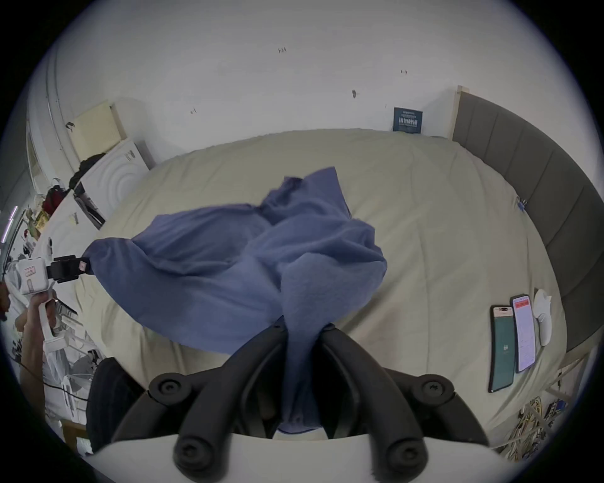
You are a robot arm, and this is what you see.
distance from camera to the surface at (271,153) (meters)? 0.639
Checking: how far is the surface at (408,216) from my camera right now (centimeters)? 34.1
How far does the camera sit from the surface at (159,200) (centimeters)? 57.0
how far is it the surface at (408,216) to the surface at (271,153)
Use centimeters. 54.4
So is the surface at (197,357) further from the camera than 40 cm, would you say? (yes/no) no
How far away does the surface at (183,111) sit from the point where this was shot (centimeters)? 79.8
